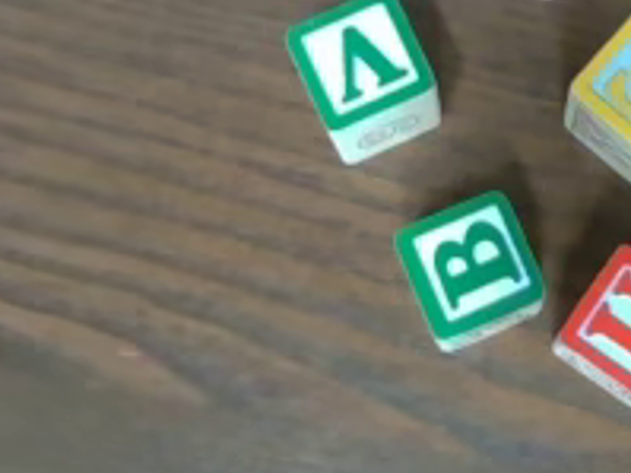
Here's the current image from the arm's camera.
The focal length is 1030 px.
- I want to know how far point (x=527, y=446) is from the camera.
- approx. 27.3 cm
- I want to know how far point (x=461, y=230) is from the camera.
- approx. 25.7 cm
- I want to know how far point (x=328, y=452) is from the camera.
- approx. 28.2 cm
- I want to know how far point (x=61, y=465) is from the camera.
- approx. 29.3 cm
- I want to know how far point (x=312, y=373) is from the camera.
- approx. 28.7 cm
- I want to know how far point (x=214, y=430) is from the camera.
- approx. 28.8 cm
